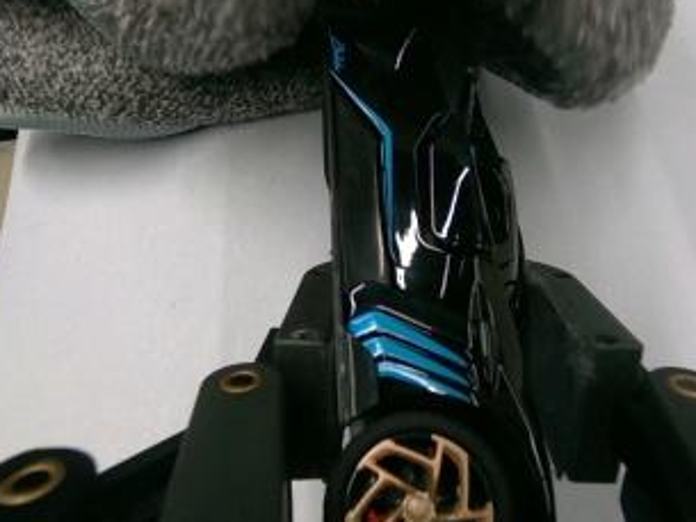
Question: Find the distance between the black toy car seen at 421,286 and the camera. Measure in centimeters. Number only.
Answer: 7.4

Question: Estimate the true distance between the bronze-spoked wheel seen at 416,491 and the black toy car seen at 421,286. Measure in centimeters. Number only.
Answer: 2.8

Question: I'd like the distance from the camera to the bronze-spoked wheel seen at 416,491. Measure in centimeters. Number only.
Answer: 6.1

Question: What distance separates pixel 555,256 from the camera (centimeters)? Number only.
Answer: 13.6

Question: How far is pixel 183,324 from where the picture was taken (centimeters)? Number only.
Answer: 13.8

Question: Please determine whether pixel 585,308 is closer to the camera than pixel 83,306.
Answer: Yep.

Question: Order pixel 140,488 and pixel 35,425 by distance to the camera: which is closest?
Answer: pixel 140,488

